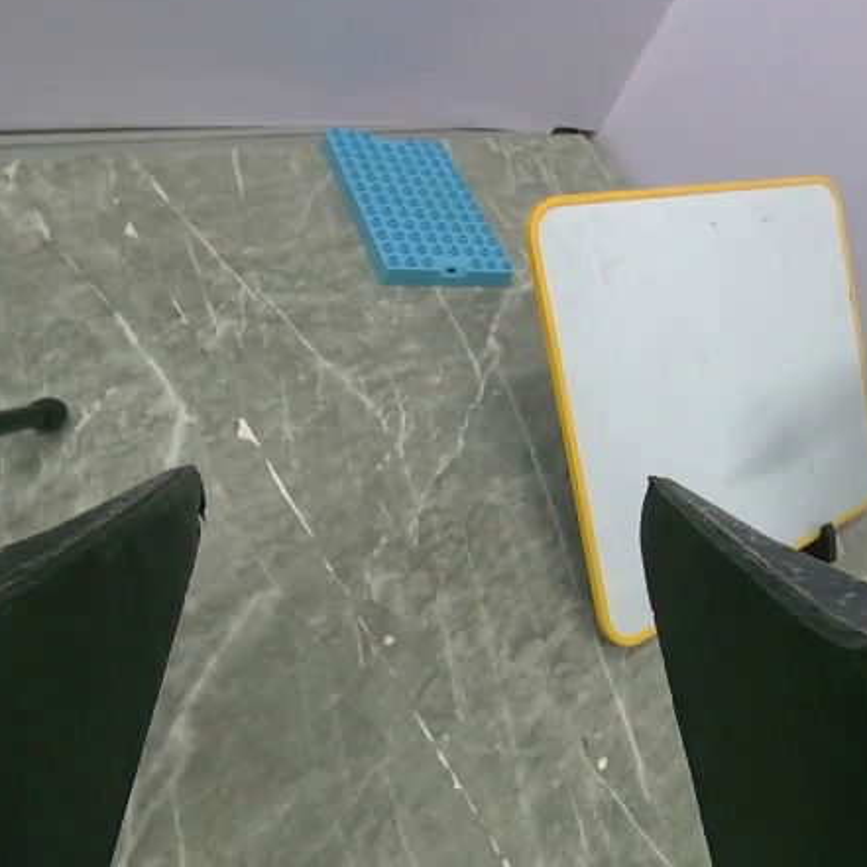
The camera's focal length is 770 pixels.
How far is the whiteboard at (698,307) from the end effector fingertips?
I estimate 0.425 m.

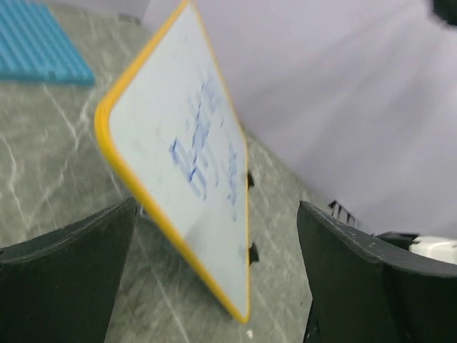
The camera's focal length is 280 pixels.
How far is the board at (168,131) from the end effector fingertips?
I estimate 0.102 m.

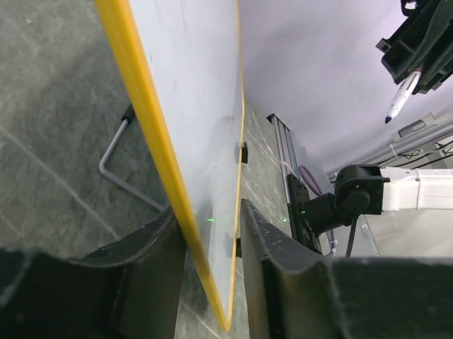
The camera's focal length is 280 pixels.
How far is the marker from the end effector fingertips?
I estimate 0.188 m.

